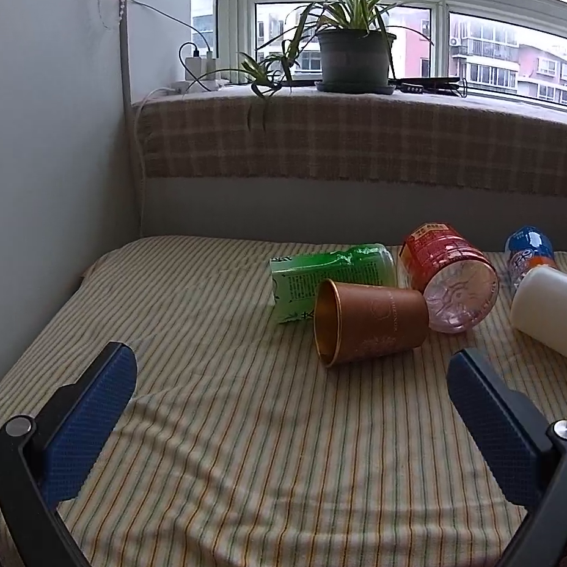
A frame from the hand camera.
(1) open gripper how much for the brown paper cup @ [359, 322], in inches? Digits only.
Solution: 2.2
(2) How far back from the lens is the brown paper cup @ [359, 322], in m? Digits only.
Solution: 0.270
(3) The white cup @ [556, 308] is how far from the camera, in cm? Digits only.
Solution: 26.9
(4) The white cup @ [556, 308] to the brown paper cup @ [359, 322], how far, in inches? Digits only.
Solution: 7.3
